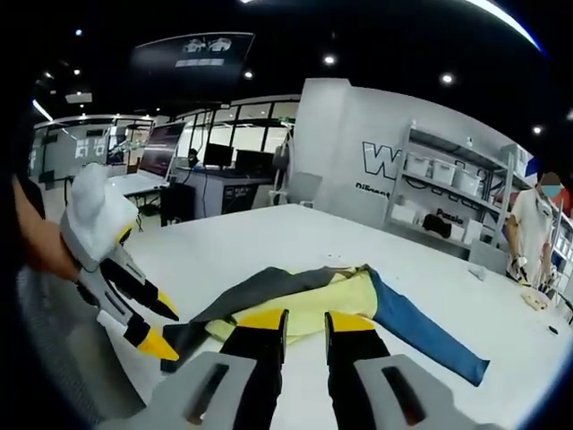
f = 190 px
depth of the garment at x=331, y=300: 35.1 centimetres
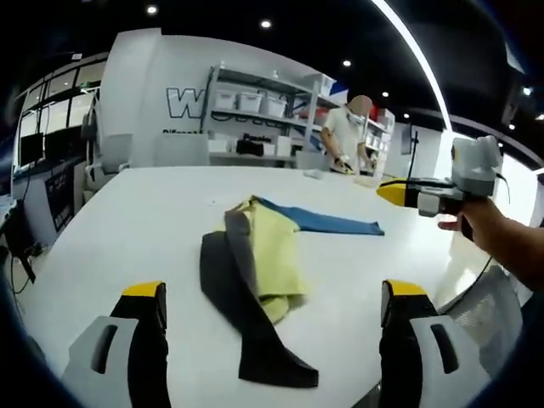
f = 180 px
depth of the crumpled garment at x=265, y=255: 29.4 centimetres
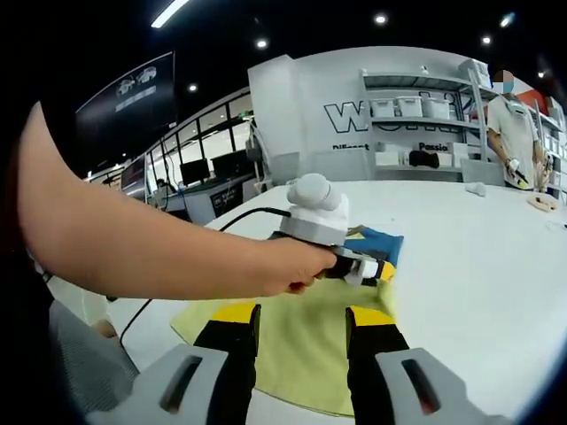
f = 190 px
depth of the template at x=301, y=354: 18.9 centimetres
